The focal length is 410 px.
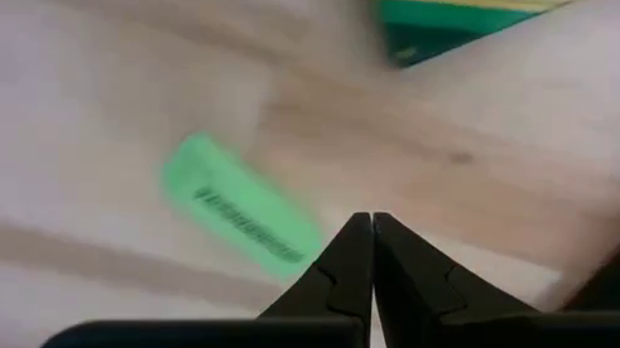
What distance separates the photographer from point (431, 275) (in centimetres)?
7.1

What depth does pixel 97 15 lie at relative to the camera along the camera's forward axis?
4.42 inches

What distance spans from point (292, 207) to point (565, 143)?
95 millimetres

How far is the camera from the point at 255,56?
0.386 feet

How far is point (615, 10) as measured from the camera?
109mm

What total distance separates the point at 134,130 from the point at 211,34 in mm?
40

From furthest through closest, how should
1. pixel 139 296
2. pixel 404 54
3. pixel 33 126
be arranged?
1. pixel 139 296
2. pixel 33 126
3. pixel 404 54

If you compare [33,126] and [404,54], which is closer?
[404,54]

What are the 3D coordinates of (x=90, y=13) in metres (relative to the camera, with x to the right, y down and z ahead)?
(-0.058, -0.043, 0.112)

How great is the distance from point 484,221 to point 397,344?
7.9 cm

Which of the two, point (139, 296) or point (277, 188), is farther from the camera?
point (139, 296)

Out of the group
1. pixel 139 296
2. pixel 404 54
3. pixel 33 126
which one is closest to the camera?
pixel 404 54

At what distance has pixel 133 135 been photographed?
13.1 cm

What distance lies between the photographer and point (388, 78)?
0.396 feet

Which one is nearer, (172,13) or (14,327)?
(172,13)

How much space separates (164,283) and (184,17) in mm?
101

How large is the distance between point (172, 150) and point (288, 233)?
0.160 feet

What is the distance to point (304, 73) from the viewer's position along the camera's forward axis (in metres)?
0.12

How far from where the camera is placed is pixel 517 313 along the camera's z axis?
2.27 inches

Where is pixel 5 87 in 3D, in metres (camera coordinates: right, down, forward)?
(-0.087, -0.025, 0.123)

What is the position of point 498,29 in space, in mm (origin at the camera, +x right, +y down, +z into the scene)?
(49, -38, 103)

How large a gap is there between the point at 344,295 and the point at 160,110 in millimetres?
88

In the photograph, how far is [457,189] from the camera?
0.14 m
